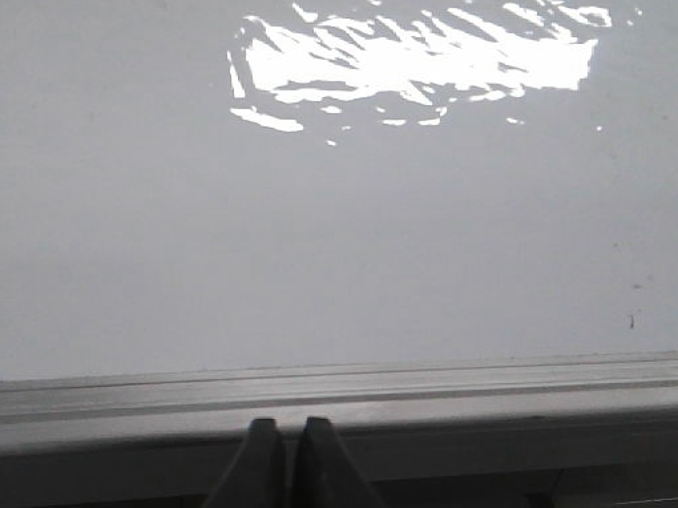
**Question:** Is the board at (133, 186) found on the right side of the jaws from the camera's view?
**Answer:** no

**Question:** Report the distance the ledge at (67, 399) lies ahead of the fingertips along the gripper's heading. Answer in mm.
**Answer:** Looks like 60mm.

